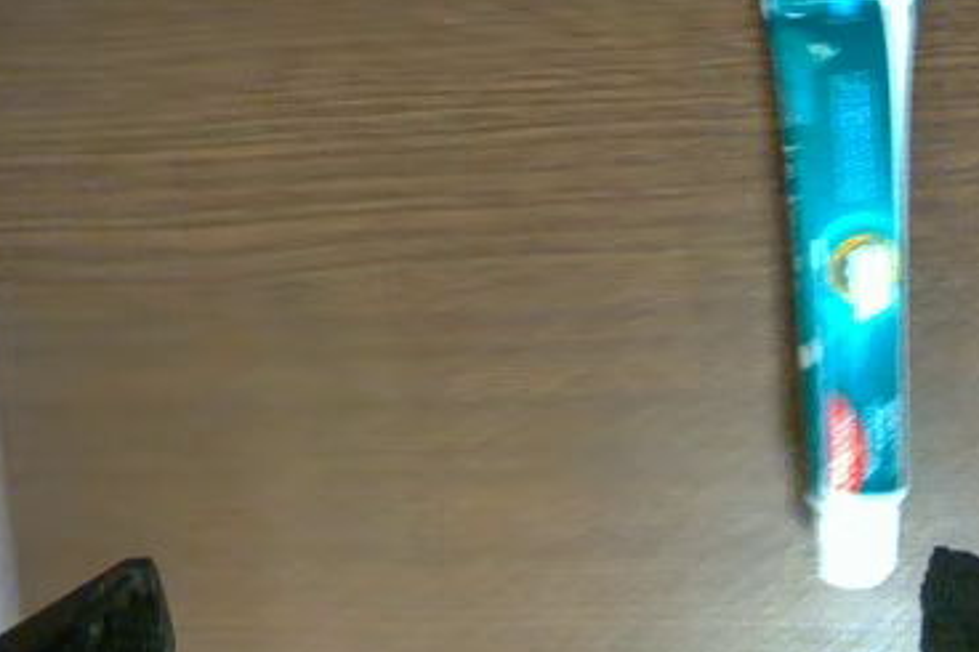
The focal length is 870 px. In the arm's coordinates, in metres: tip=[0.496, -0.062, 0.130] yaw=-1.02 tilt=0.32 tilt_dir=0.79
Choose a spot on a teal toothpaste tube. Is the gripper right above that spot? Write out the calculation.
Teal toothpaste tube: pixel (839, 14)
Going straight down, the gripper lands at: (564, 360)
Gap right in the image: about 0.064 m
Gap up in the image: about 0.086 m
Image right, in the arm's axes = (cos(yaw), sin(yaw)) = (cos(-1.02), sin(-1.02)) = (0.523, -0.852)
Image up, in the arm's axes = (-sin(yaw), cos(yaw)) = (0.852, 0.523)
Move = gap right * image right + gap up * image up = 0.064 * (0.523, -0.852) + 0.086 * (0.852, 0.523) = (0.107, -0.010) m
Goal = tip + move = (0.496, -0.062) + (0.107, -0.010) = (0.603, -0.072) m
Distance to move = sqrt(0.107^2 + (-0.010)^2) = 0.107 m
Lined up (within 0.02 m)? 0.107 >= 0.02, so no
